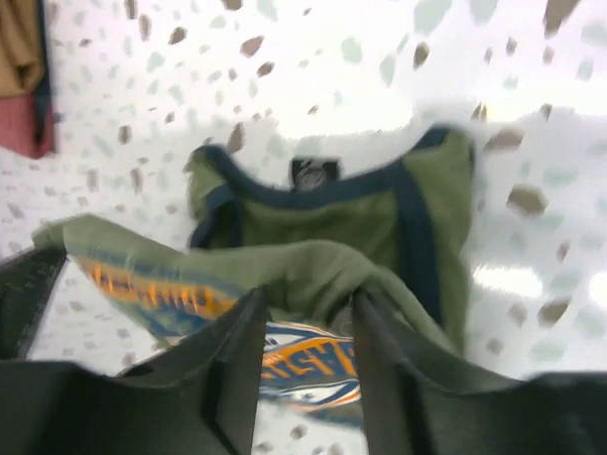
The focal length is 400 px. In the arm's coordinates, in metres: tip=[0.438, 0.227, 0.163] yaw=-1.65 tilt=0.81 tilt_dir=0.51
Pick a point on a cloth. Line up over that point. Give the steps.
Cloth: pixel (402, 212)
Where the gripper would land: (330, 282)
Gap right in the image ≈ -0.005 m (measured parallel to the ground, though from here the point appears right of the landing spot)
Gap up in the image ≈ 0.016 m
Image right, in the arm's axes = (cos(yaw), sin(yaw)) = (cos(-1.65), sin(-1.65)) = (-0.079, -0.997)
Image up, in the arm's axes = (-sin(yaw), cos(yaw)) = (0.997, -0.079)
Move = gap right * image right + gap up * image up = -0.005 * (-0.079, -0.997) + 0.016 * (0.997, -0.079) = (0.016, 0.004) m
Goal = tip + move = (0.438, 0.227) + (0.016, 0.004) = (0.454, 0.231) m
Length of the move = sqrt(0.016^2 + 0.004^2) = 0.016 m
Lined up already (within 0.02 m)? 0.016 < 0.02, so yes
